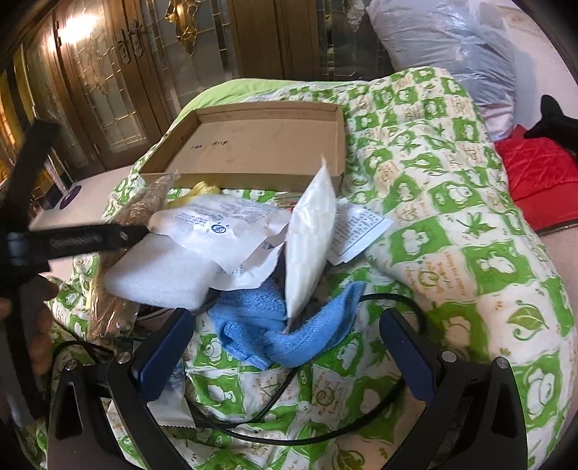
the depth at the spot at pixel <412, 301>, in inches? 4.8 in.
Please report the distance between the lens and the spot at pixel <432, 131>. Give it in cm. 23.3 cm.
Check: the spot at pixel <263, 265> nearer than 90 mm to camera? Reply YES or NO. NO.
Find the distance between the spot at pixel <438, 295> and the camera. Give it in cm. 9.7 cm.
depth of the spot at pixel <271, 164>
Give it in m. 0.304 m.
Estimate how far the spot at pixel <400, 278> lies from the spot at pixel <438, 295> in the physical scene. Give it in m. 0.034 m.
